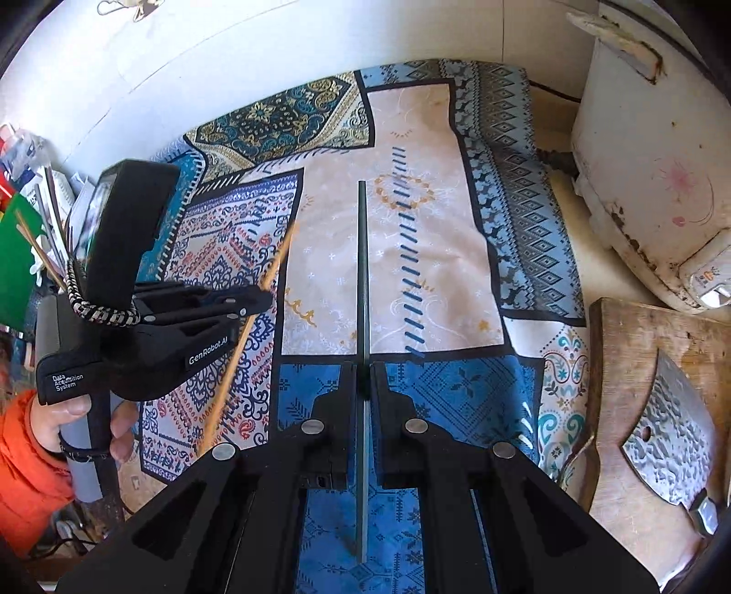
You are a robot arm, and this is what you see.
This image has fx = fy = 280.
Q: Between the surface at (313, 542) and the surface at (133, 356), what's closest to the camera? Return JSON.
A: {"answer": "surface at (133, 356)"}
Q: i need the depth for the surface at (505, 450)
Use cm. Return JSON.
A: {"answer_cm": 6.3}
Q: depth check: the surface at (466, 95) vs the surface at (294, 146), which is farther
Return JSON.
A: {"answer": "surface at (294, 146)"}
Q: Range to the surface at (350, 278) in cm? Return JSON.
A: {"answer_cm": 21.8}
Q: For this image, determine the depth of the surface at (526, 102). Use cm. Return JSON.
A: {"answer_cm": 18.2}
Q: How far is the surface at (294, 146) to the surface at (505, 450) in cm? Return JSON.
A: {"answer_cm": 34.6}
